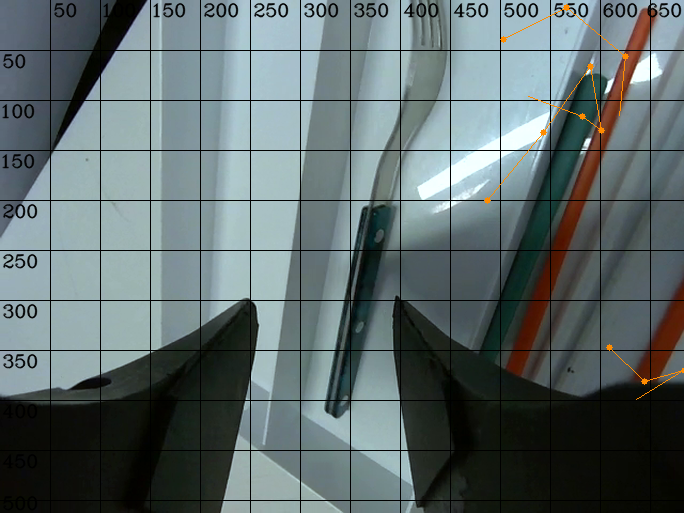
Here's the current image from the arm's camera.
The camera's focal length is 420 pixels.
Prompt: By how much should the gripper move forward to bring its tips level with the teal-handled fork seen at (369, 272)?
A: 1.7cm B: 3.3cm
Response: B

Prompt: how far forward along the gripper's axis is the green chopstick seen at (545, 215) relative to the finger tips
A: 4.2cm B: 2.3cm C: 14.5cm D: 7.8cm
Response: B

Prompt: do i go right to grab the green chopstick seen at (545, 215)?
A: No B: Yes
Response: B

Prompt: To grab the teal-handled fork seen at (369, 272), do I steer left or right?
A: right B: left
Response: A

